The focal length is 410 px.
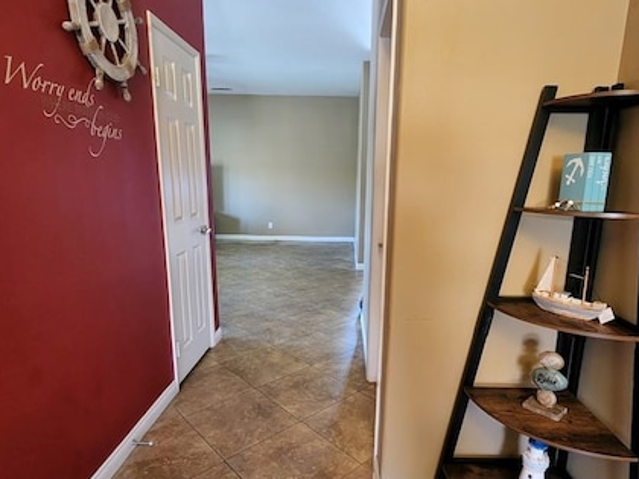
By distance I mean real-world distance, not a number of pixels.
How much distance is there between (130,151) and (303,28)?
2768 millimetres

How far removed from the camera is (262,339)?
129 inches

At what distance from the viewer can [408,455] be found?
1.54 m

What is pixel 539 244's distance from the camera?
53.7 inches

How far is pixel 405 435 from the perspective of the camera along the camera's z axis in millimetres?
1521

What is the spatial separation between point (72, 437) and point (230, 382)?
3.72 ft

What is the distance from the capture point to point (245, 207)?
7901 millimetres

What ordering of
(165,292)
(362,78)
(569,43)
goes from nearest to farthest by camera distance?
(569,43) → (165,292) → (362,78)

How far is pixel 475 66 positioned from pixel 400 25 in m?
0.29

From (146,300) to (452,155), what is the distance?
1645mm

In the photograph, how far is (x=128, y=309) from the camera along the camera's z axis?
6.39ft

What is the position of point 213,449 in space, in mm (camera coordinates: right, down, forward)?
(-510, 1033, 1966)

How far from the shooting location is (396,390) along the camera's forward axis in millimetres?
1486

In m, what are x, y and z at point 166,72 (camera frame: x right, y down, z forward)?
(-0.83, -0.92, 2.35)

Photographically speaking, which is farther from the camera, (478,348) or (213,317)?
(213,317)

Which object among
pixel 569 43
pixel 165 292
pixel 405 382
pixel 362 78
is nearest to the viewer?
pixel 569 43

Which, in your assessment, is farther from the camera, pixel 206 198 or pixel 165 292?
pixel 206 198

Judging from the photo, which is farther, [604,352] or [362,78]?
[362,78]

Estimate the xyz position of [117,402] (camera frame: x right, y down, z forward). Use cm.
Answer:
(-90, 74, 185)

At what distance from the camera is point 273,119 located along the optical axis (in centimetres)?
760

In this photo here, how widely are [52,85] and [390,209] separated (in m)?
1.22

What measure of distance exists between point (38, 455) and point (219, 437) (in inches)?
33.7

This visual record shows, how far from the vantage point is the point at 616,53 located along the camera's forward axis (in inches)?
49.1
